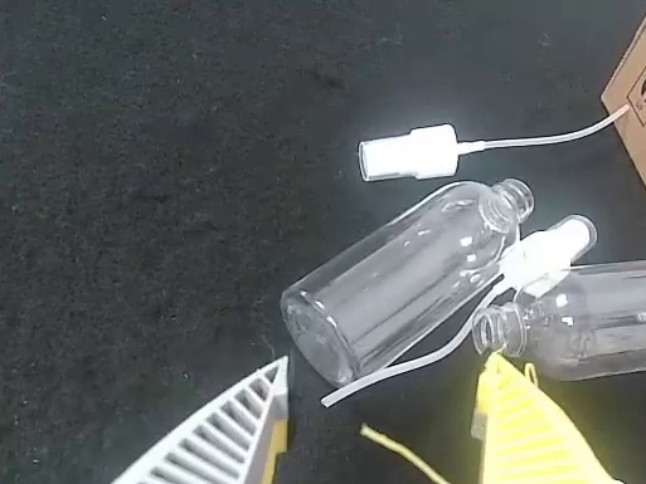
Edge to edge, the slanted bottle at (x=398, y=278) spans 40 mm.
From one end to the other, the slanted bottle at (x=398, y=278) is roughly 111 mm.
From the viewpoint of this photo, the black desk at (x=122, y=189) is 241 mm away.
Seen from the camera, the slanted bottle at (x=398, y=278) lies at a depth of 194 mm.
